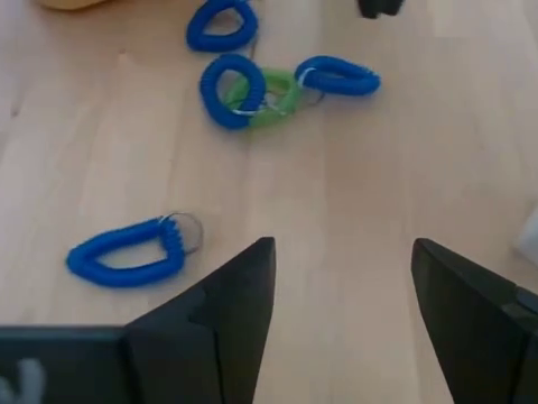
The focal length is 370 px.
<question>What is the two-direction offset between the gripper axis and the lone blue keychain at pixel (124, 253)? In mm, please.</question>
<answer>108 millimetres left and 37 millimetres down</answer>
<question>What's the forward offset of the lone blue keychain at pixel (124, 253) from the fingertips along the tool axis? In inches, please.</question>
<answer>approx. 2.9 inches</answer>
